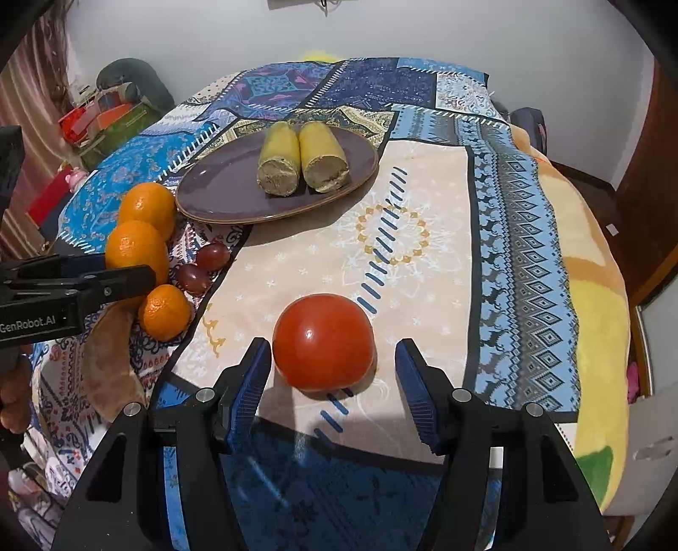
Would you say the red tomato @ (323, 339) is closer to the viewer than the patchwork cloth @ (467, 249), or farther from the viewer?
closer

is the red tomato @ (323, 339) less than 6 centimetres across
yes

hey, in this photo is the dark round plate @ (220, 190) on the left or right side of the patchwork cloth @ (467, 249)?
left

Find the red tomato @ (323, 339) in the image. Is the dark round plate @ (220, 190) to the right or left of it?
left

